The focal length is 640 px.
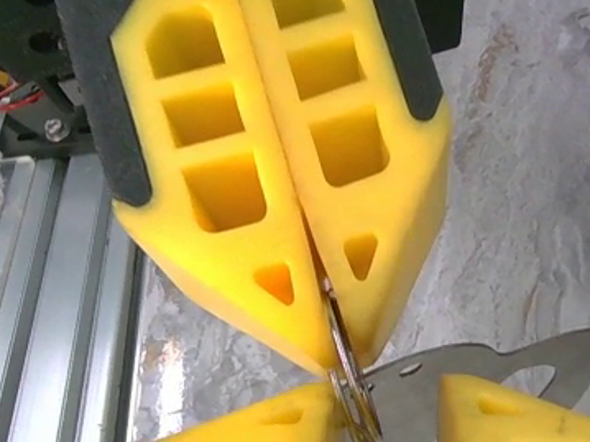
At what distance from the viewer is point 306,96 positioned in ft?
0.330

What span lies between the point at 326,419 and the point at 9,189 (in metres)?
0.338

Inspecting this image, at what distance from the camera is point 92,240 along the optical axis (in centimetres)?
35.0

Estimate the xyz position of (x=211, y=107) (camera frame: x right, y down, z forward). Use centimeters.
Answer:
(-1.2, -1.7, 9.8)

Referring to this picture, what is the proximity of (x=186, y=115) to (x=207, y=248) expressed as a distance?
0.021m

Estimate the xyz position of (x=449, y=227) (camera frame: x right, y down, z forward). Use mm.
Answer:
(78, 3, 320)

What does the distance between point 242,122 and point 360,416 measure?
0.045 meters

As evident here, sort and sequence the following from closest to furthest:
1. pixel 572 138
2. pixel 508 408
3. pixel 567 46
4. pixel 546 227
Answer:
1. pixel 508 408
2. pixel 546 227
3. pixel 572 138
4. pixel 567 46

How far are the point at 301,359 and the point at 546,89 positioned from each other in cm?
31.9

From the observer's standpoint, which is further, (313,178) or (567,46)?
(567,46)

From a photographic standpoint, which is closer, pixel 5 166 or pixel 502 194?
pixel 502 194

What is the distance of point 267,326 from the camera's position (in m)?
0.091

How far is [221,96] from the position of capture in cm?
9.7

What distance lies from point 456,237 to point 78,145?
217mm

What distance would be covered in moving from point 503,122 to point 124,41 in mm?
294

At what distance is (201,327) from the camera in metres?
0.312

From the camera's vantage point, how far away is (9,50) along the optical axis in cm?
12.9

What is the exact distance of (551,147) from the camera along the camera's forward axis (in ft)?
1.108

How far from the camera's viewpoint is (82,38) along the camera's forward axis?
0.099m

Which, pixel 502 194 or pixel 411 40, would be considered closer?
pixel 411 40

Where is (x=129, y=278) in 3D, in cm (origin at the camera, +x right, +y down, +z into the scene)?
(-8.1, 2.8, 33.5)

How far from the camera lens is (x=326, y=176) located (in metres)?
0.100

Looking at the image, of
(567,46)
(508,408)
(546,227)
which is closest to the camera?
(508,408)
